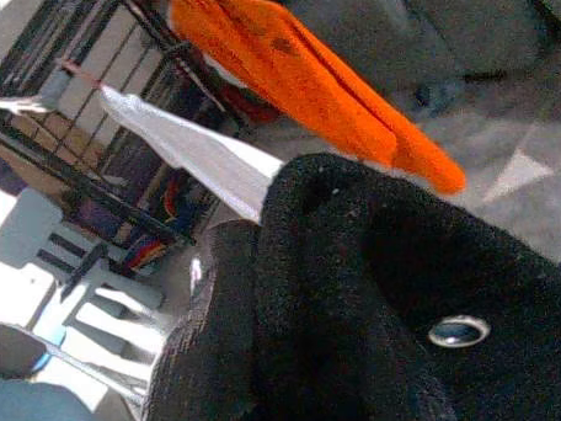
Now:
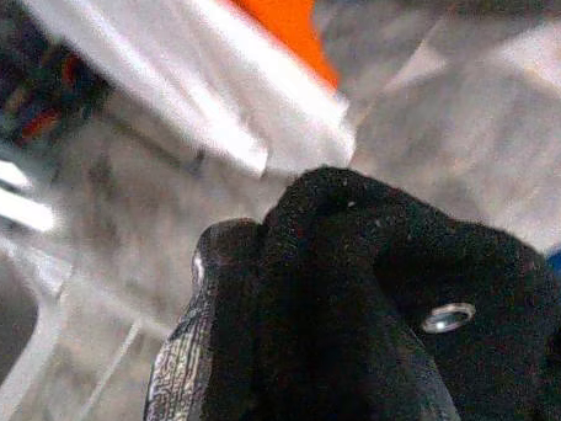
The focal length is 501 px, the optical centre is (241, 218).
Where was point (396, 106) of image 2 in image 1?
[499, 217]
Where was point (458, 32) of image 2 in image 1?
[555, 137]
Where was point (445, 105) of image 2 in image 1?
[555, 213]
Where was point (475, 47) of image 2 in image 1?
out of view
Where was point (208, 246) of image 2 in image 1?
on the gripper
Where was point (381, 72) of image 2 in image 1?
[478, 183]
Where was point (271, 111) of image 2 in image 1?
hidden
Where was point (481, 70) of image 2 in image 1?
out of view
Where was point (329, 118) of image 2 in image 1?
hidden
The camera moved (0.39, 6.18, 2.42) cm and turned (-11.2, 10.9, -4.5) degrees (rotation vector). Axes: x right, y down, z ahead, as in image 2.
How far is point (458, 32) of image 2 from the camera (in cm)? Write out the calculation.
In image 1: (555, 137)
Lens distortion: small
Without the rotation = (555, 137) rotated by (11.2, -10.9, 4.5) degrees = (454, 65)
Disparity in y = 65 - 32 = 33 px
Pixels from centre = 65 - 218 = -153 px
Depth = (focal length * move down - pixels from centre * move ahead) / disparity = (501 * 6.18 - (-153) * 2.42) / 33 = (3096.18 - (-370.26)) / 33 = 3466.44 / 33 = 105.0 cm
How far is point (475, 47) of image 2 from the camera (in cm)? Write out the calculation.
In image 1: out of view, so can't triangulate
Estimated depth ≈ 99.3 cm
